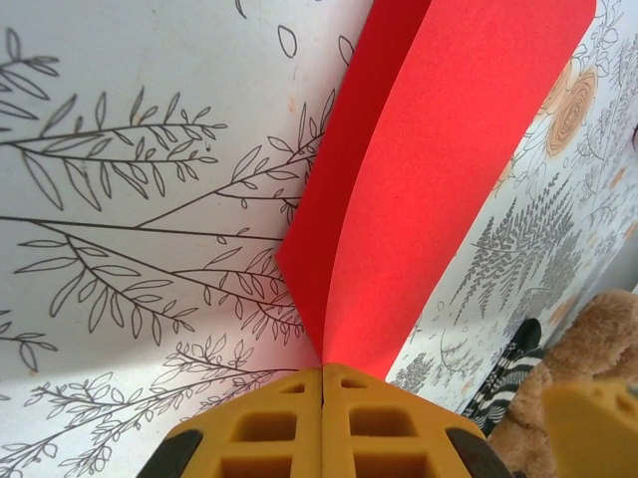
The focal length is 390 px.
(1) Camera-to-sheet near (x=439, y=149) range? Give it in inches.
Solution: I'd say 4.5 inches.
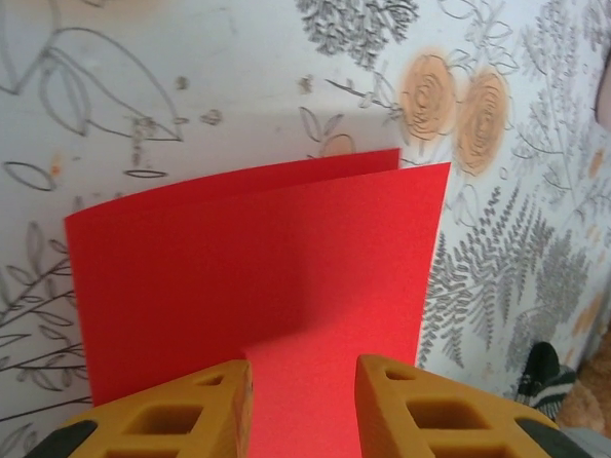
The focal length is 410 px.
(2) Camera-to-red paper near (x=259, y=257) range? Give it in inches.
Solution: I'd say 3.3 inches.
